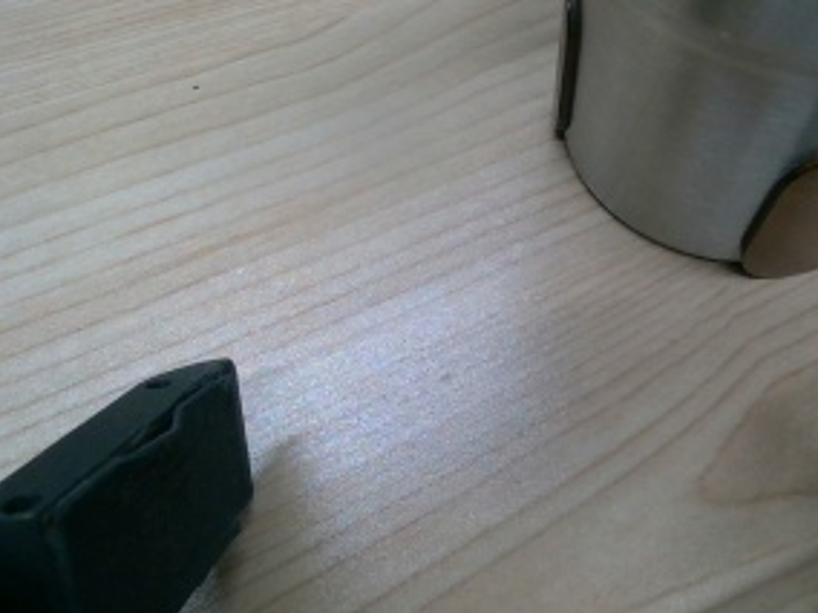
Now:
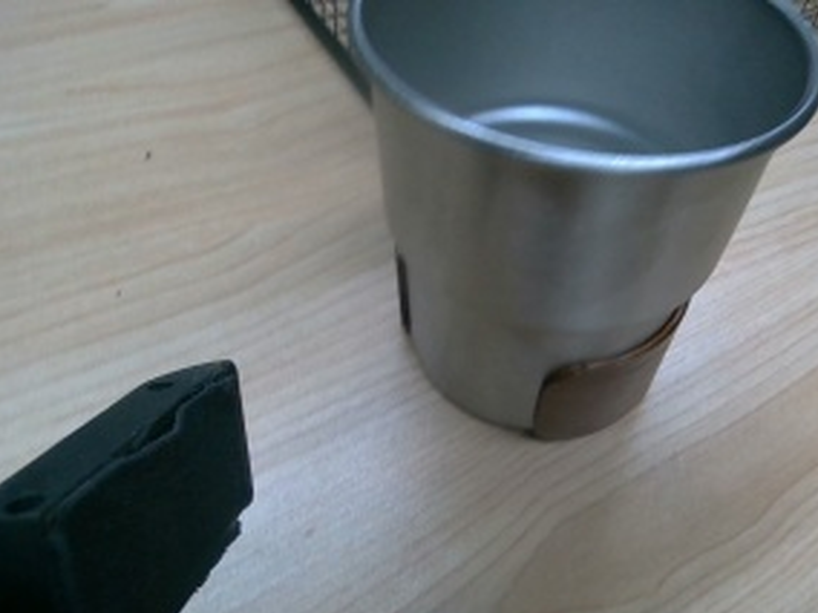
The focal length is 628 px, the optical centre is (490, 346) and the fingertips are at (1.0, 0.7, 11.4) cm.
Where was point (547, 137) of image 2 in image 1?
out of view
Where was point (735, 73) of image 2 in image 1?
out of view
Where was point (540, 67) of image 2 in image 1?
out of view
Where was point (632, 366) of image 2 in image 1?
out of view
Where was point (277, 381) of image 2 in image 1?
[395, 194]
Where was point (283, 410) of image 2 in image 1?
[404, 228]
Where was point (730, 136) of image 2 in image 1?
out of view
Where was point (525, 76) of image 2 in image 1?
out of view
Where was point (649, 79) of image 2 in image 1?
out of view
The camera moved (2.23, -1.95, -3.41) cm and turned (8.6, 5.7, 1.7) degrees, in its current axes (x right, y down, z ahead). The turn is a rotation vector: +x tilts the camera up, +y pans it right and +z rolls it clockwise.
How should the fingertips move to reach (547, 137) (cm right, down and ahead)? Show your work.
Same point in image 1: out of view, so can't triangulate
Estimated depth ≈ 15.0 cm
Right of the camera = (x − centre x) × depth ÷ focal length = (547 − 490) × 15.0 ÷ 628 = 1.4 cm
Down from the camera = (y − centre y) × depth ÷ focal length = (137 − 346) × 15.0 ÷ 628 = -5.0 cm
Offset = (right, down, depth) − fingertips = (1.4, -5.0, 15.0) − (1.0, 0.7, 11.4) = (0.4, -5.7, 3.6) cm
Between the fingers? no
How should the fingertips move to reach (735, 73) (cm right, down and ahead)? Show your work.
Same point in image 1: out of view, so can't triangulate
Estimated depth ≈ 12.0 cm
Right of the camera = (x − centre x) × depth ÷ focal length = (735 − 490) × 12.0 ÷ 628 = 4.7 cm
Down from the camera = (y − centre y) × depth ÷ focal length = (73 − 346) × 12.0 ÷ 628 = -5.2 cm
Offset = (right, down, depth) − fingertips = (4.7, -5.2, 12.0) − (1.0, 0.7, 11.4) = (3.7, -5.9, 0.6) cm
Between the fingers? no
